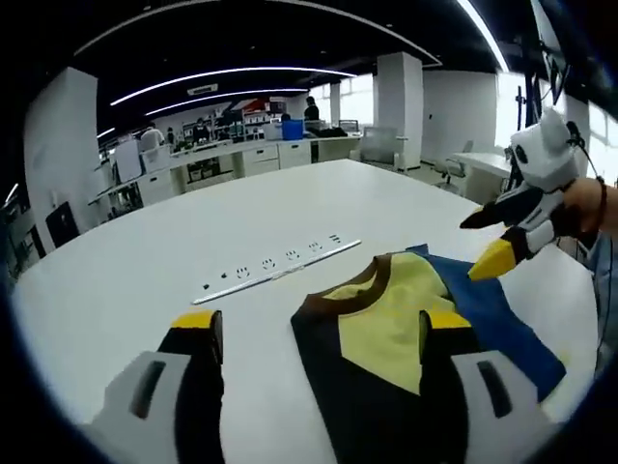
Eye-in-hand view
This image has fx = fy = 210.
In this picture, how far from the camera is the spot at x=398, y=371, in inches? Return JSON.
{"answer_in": 5.8}
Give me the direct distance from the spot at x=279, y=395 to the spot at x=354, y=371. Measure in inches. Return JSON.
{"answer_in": 3.0}
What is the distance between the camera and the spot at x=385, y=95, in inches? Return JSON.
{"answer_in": 143.4}
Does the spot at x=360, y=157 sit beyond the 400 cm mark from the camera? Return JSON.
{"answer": false}
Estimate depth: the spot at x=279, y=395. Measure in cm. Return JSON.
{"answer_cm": 13.8}
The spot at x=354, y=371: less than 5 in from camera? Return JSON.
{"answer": false}
